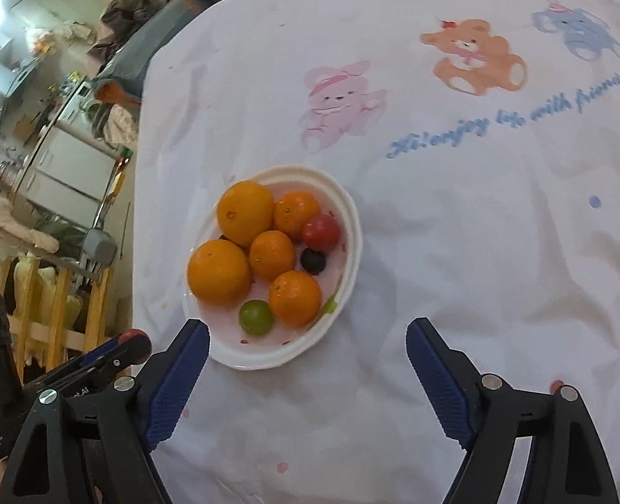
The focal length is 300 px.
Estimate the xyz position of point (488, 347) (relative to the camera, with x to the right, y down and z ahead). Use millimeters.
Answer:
(117, 63, 162)

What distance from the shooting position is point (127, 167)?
2.14 metres

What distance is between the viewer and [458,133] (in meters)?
0.22

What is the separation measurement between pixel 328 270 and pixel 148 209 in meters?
0.32

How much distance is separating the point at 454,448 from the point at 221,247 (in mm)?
249

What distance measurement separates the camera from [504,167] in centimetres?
19.0

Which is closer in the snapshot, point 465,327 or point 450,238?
point 465,327

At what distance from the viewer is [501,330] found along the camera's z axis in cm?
16.1

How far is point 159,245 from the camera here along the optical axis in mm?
346

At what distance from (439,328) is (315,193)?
160 mm

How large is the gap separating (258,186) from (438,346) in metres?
0.22

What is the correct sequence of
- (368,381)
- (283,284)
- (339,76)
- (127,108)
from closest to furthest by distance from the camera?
(368,381)
(283,284)
(339,76)
(127,108)

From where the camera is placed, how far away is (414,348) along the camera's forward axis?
0.11m

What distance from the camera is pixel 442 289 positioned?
191 mm

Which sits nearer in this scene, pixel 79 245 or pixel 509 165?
pixel 509 165

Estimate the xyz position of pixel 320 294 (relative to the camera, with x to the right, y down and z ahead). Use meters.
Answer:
(0.008, 0.033, 0.232)

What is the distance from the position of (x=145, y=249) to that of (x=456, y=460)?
1.356ft

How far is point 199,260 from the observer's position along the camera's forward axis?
0.858 feet

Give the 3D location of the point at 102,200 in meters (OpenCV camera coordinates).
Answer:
(-1.796, -0.435, 2.098)

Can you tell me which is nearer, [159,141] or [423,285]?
[423,285]

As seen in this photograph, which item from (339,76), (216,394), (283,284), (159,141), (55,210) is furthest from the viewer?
(55,210)

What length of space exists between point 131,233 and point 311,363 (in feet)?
5.86

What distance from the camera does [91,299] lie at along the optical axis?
1265 millimetres
